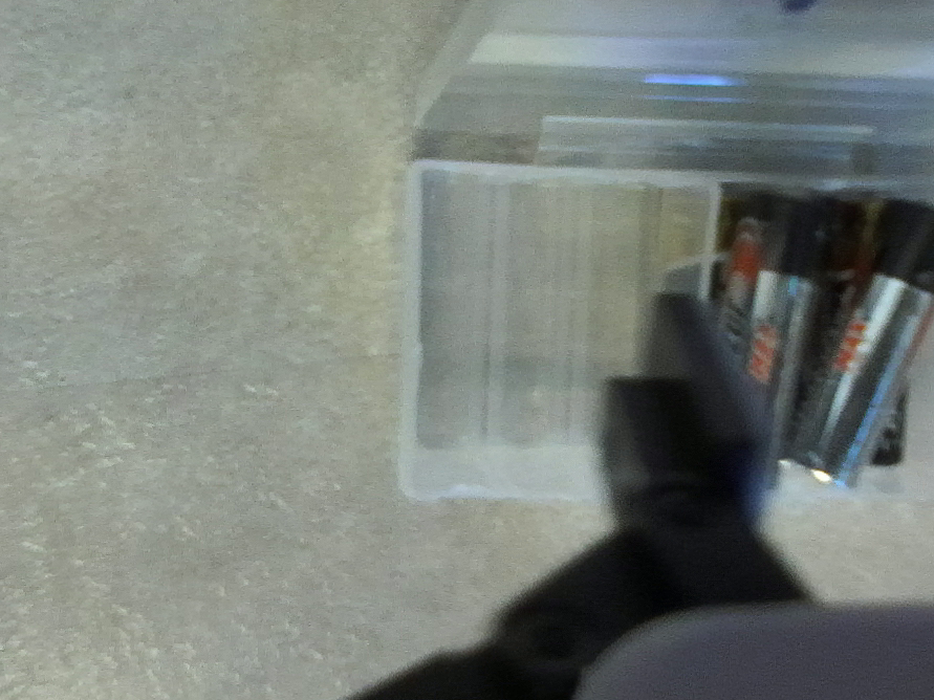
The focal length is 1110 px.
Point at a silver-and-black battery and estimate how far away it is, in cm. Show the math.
Location: (920, 236)
Edge pixels: (841, 328), (912, 357)
Span in pixels = √((912 - 841)² + (357 - 328)²) = 77 px
Physical span ≈ 1.3 cm
Distance = focal length · physical span / span in pixels = 1110 · 1.3 / 77 = 18.7 cm
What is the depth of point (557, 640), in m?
0.105
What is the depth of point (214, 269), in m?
0.200
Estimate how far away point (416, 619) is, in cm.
21.1
